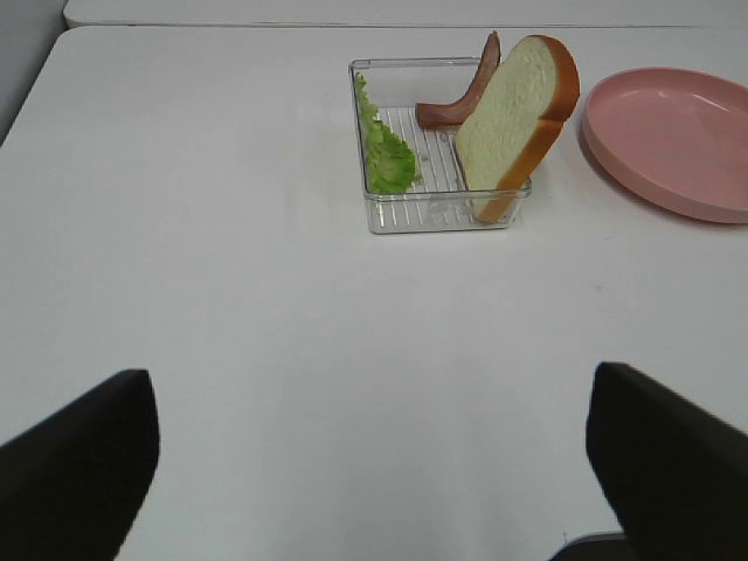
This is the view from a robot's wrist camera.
To slip past the bread slice located at (x=528, y=99) without contact, should the gripper travel along the left or right part of the frame?
[A] right
[B] left
B

If the lettuce located at (x=390, y=160) were nudged slightly to the right from the camera's view, would the lettuce located at (x=390, y=160) and the bread slice located at (x=528, y=99) end up closer together or further apart?
[A] closer together
[B] further apart
A

